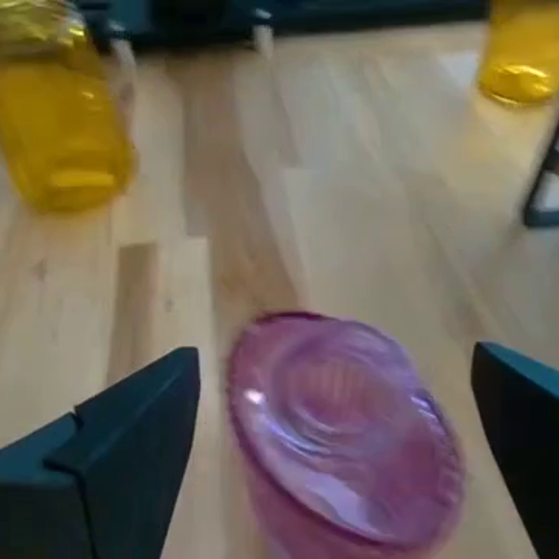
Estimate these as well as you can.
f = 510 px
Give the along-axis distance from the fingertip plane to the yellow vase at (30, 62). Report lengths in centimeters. Close to 14.7 centimeters.
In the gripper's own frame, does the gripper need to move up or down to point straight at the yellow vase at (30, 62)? Move up.
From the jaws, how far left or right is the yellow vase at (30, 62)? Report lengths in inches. Roughly 5.0 inches to the left.
